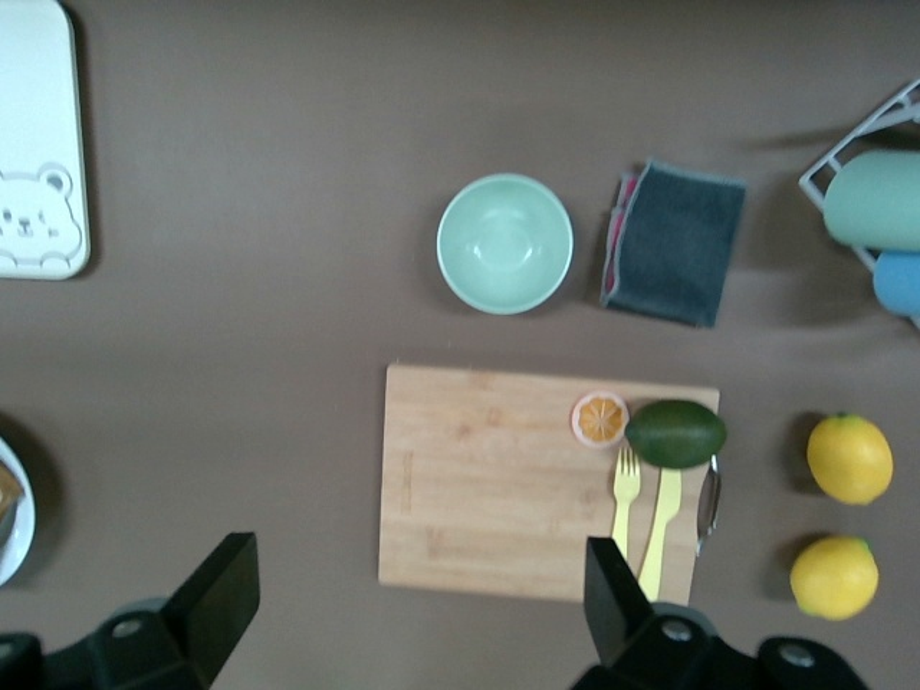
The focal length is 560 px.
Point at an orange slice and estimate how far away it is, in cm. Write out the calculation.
Location: (598, 413)
Edges: (600, 391), (600, 447)
Apparent size = 447 - 391 = 56 px
True size ~ 5.6 cm
Depth = focal length * true size / apparent size = 560 * 5.6 / 56 = 56.0 cm
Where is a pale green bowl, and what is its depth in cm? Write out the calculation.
Location: (506, 226)
Edges: (505, 174), (505, 314)
Apparent size = 314 - 174 = 140 px
True size ~ 12.2 cm
Depth = focal length * true size / apparent size = 560 * 12.2 / 140 = 48.8 cm
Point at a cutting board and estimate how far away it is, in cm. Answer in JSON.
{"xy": [493, 496], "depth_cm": 56.9}
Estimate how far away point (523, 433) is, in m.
0.557
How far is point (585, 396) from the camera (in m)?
0.545
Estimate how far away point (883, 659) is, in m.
0.592
